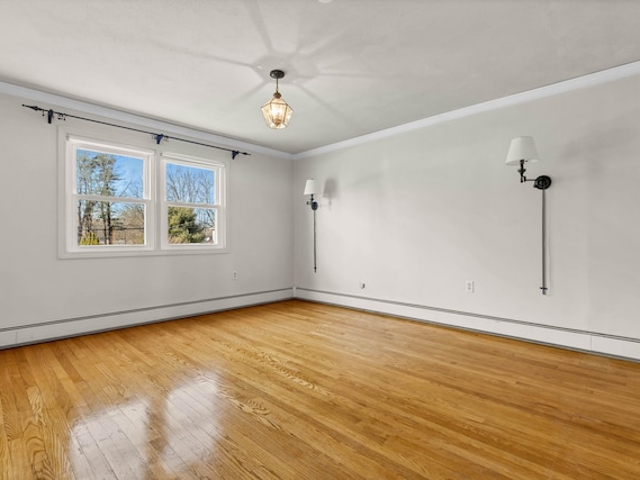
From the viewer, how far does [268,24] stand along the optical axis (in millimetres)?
2386

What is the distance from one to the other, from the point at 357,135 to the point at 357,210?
3.77 feet

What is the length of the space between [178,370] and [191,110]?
2990mm

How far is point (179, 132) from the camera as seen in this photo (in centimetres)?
467

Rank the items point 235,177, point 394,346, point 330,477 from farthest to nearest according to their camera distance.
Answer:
point 235,177
point 394,346
point 330,477

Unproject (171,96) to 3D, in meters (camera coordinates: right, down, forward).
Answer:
(-1.63, -1.58, 3.62)

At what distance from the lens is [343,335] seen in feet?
12.5

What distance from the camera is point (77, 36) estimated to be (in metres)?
2.54

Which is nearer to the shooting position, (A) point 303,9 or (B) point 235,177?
(A) point 303,9

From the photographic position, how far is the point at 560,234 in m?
3.36

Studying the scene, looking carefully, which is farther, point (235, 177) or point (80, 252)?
point (235, 177)

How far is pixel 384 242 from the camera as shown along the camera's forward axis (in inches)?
191

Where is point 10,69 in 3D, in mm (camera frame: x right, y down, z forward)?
(-2848, -1575, 3043)

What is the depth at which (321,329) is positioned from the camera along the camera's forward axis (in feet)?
13.3

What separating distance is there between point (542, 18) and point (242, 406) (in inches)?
134

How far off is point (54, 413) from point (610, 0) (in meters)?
4.50

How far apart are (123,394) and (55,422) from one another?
414mm

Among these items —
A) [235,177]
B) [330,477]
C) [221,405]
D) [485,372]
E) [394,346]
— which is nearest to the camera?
[330,477]

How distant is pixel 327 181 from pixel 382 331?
271 centimetres

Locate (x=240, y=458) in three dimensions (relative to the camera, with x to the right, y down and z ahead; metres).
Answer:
(-0.40, 1.10, 1.67)

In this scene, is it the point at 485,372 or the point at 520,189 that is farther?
the point at 520,189

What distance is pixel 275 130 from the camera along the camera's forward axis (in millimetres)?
4811

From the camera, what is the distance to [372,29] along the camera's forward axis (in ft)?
8.13
